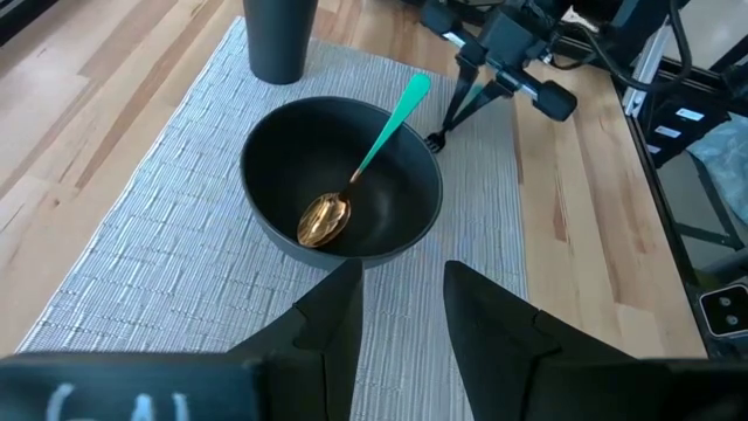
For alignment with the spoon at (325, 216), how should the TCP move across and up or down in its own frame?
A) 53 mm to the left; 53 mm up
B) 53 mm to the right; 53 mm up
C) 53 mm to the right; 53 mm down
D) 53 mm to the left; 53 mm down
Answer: D)
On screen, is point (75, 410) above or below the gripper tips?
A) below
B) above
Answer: A)
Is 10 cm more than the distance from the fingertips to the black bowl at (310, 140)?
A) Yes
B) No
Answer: B)
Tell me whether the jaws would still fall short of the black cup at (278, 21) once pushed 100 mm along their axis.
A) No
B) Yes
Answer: B)
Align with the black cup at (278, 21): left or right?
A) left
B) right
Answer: A)
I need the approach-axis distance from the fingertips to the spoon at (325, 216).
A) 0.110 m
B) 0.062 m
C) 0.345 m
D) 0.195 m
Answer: D)
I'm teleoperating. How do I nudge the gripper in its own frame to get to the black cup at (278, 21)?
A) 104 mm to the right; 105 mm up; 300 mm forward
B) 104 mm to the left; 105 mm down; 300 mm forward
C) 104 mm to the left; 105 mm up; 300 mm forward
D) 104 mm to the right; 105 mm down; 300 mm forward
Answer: C)
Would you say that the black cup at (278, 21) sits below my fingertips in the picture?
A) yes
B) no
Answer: B)
